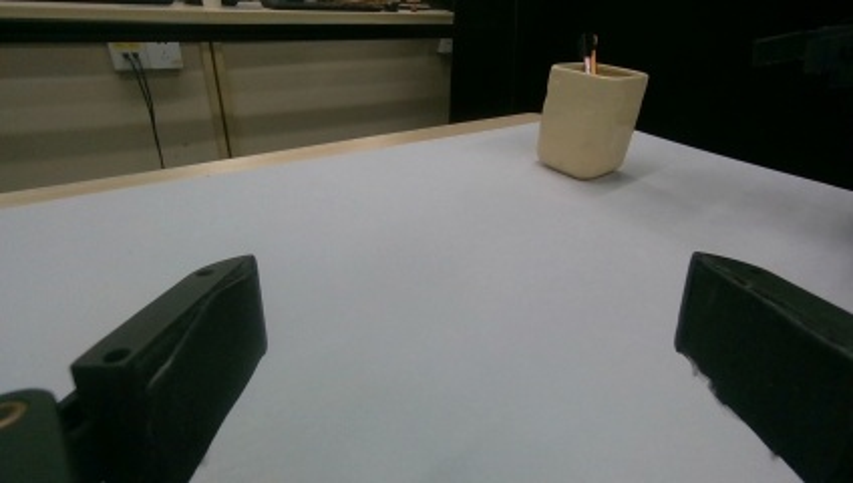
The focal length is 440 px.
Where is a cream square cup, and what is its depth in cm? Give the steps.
Position in the image: (590, 111)
Edges: (544, 112), (633, 129)
Apparent size = √((633 − 544)² + (129 − 112)²) = 91 px
Actual size ≈ 9.7 cm
Distance from the camera = focal length × actual size ÷ apparent size = 440 × 9.7 ÷ 91 = 46.9 cm
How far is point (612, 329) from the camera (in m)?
0.27
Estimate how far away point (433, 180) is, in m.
0.46
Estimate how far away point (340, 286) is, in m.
0.29
